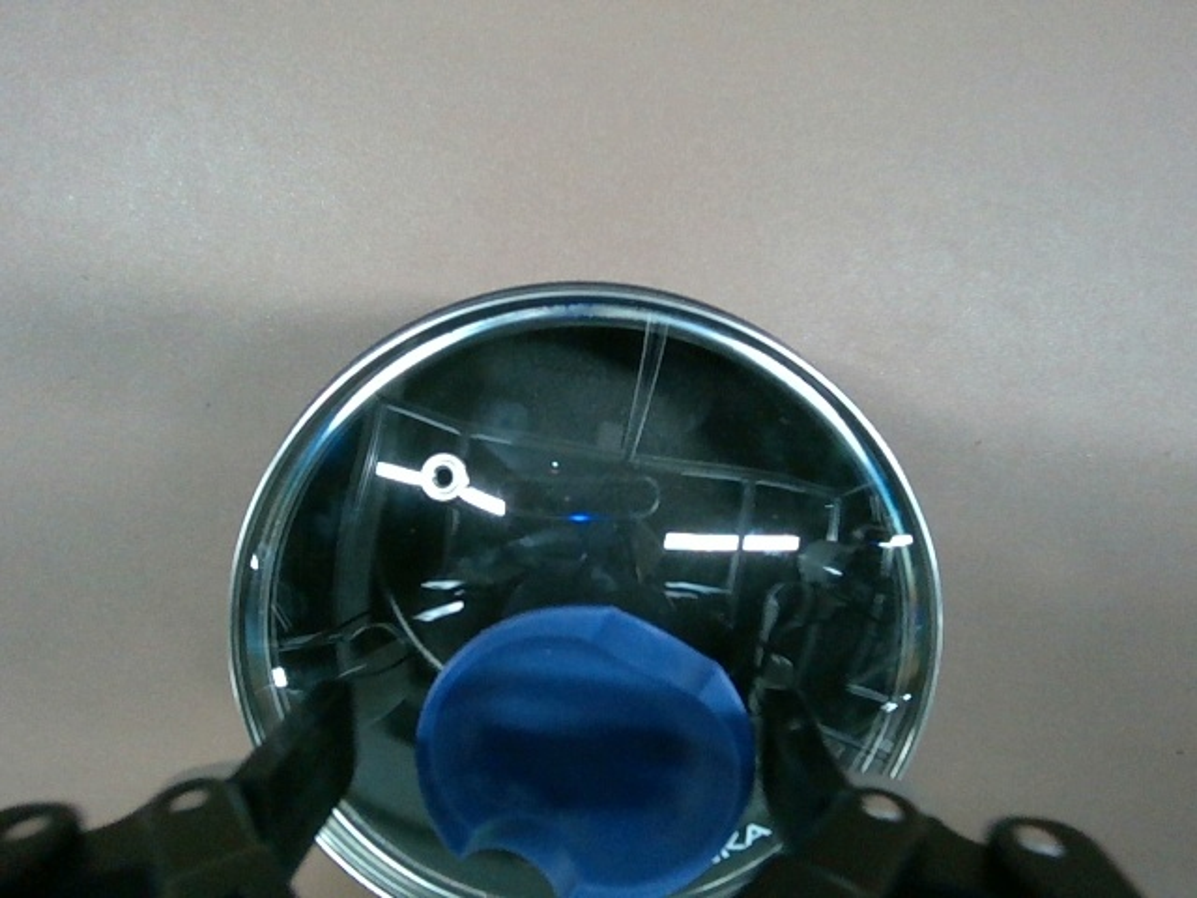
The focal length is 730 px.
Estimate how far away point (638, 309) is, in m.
0.168
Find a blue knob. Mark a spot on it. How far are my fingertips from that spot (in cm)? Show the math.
Where the fingertips would meet: pixel (558, 731), depth ≈ 16.4 cm
Blue knob: pixel (584, 738), depth ≈ 13.1 cm
Forward = object depth - fingertip depth = 13.1 - 16.4 = -3.3 cm
Right of the fingertips ≈ 0.7 cm
Down from the fingertips ≈ -1.2 cm
Straight-line distance = √(forward² + right² + down²) = √((-3.3)² + 0.7² + (-1.2)²) = 3.6 cm
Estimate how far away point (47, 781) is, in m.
0.275
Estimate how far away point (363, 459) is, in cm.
18.2
